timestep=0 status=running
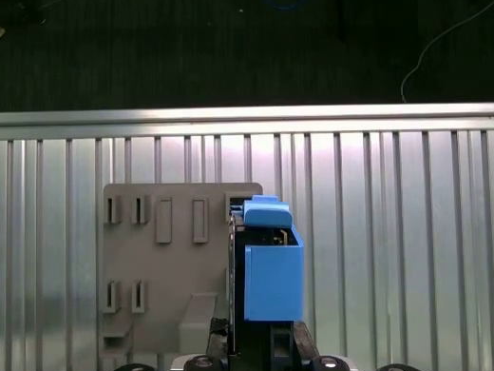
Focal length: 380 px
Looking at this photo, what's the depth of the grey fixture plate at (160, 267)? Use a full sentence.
The camera is separated from the grey fixture plate at (160, 267) by 483mm.
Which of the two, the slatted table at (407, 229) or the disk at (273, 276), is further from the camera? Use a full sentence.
In terms of distance to the camera, between the slatted table at (407, 229) and the disk at (273, 276) the larger belongs to the slatted table.
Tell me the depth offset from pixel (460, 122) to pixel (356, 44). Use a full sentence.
The depth of pixel (356, 44) minus the depth of pixel (460, 122) comes out to 801mm.
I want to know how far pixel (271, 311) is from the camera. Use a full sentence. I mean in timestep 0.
The z-distance from the camera to pixel (271, 311) is 121mm.
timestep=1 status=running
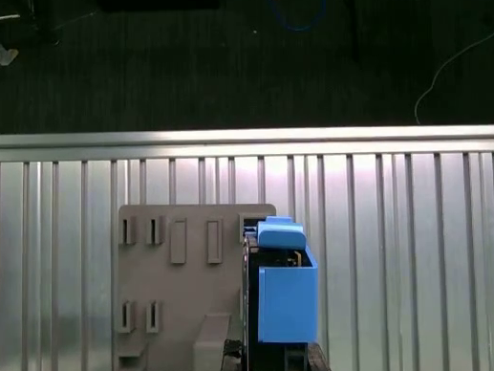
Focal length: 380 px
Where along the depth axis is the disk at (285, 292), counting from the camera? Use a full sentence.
The range from the camera to the disk at (285, 292) is 118mm.
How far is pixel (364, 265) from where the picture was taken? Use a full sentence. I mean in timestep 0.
Seen from the camera, pixel (364, 265) lies at a depth of 501mm.
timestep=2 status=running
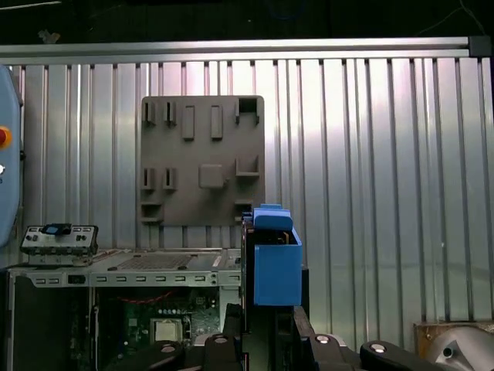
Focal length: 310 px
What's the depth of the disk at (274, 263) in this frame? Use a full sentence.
The disk at (274, 263) lies at roughly 122mm from the camera.
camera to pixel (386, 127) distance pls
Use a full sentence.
The depth of pixel (386, 127) is 522mm.
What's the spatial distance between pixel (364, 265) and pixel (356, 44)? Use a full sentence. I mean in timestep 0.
The vector from pixel (364, 265) to pixel (356, 44) has a length of 1027mm.
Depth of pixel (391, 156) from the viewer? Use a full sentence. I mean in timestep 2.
The camera sees pixel (391, 156) at a depth of 520mm.
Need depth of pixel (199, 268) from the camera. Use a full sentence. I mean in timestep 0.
Relative to the camera, pixel (199, 268) sits at a depth of 484mm.
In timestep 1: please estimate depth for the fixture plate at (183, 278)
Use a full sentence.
The distance between the camera and the fixture plate at (183, 278) comes out to 488mm.
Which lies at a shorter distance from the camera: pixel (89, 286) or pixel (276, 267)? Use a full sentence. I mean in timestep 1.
Comparing pixel (89, 286) with pixel (276, 267), the nearer to the camera is pixel (276, 267).
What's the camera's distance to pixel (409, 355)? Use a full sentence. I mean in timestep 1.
Measured from the camera, pixel (409, 355) is 489mm away.
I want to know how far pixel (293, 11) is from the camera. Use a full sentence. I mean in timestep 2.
Measured from the camera, pixel (293, 11) is 1340mm away.
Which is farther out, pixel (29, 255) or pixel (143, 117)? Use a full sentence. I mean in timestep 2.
Checking pixel (29, 255) against pixel (143, 117), the farther from the camera turns out to be pixel (143, 117).
